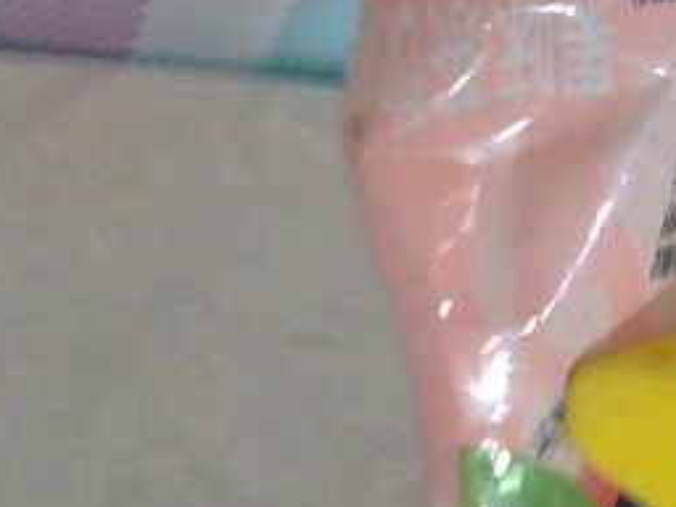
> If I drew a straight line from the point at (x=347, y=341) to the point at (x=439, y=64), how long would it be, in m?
~0.399 m
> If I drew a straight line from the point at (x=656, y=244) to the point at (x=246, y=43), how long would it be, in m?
~0.521 m
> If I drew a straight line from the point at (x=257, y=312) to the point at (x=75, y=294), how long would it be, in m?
~0.094 m
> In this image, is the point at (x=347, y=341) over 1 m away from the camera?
no
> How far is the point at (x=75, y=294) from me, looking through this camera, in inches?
~19.3 in
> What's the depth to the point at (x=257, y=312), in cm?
~53.1 cm
